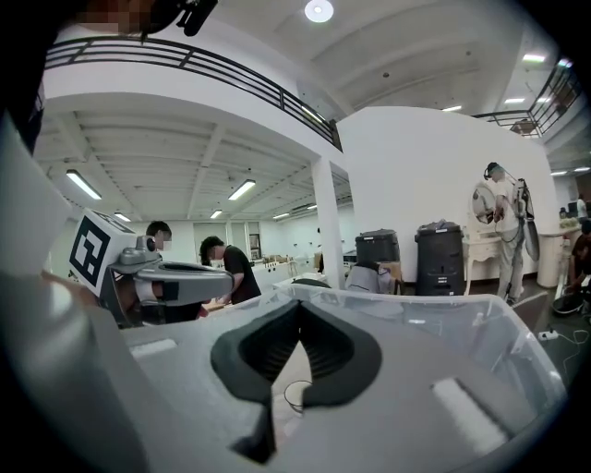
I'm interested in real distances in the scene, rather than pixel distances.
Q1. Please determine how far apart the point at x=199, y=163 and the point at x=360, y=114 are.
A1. Approx. 3345 mm.

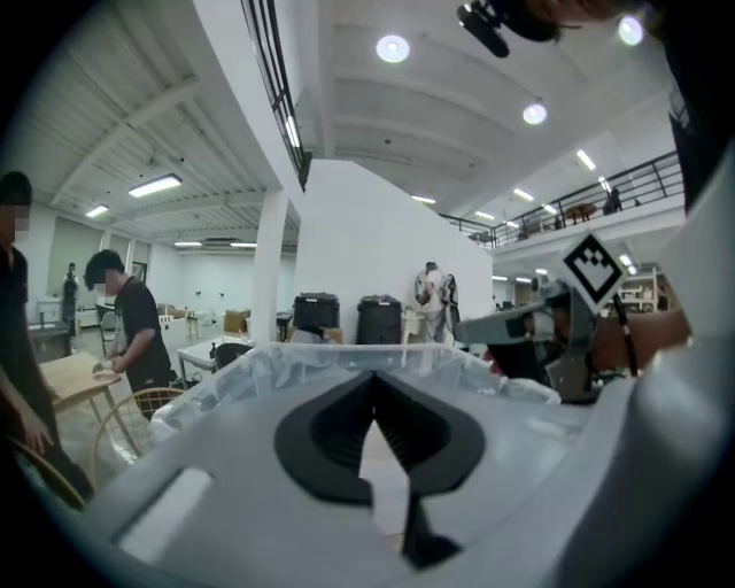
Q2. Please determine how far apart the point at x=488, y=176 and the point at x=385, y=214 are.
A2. Approx. 5685 mm.

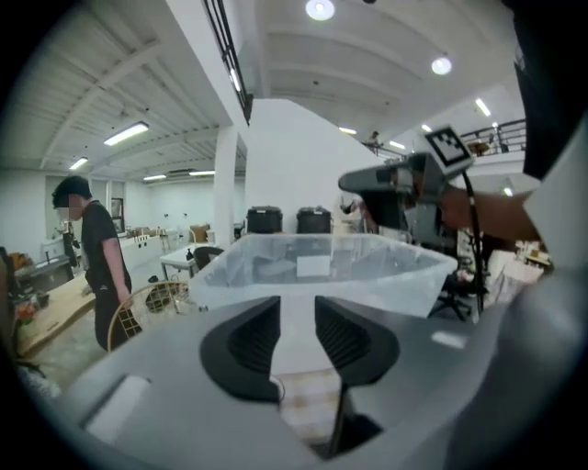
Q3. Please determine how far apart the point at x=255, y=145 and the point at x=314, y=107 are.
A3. Approx. 4854 mm.

